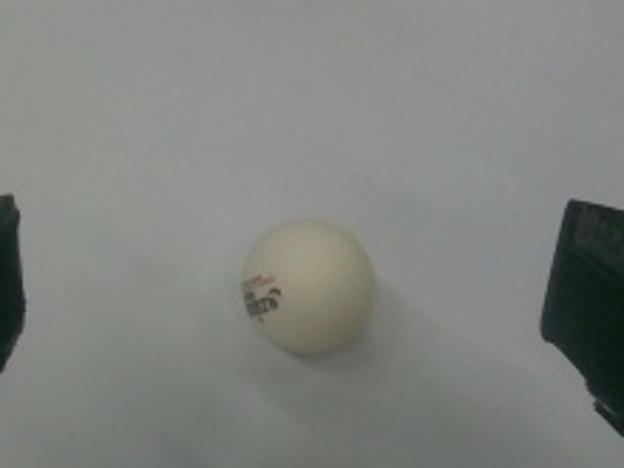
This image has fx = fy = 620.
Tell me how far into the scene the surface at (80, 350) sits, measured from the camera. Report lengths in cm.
I'd say 19.2 cm.

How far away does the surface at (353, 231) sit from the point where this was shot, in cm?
23.3 cm from the camera.

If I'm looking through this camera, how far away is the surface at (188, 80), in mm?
The camera is 272 mm from the surface at (188, 80).

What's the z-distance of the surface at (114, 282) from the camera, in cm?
It's 20.8 cm away.

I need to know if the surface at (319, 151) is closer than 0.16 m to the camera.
No

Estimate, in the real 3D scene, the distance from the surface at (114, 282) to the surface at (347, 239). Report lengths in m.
~0.083 m

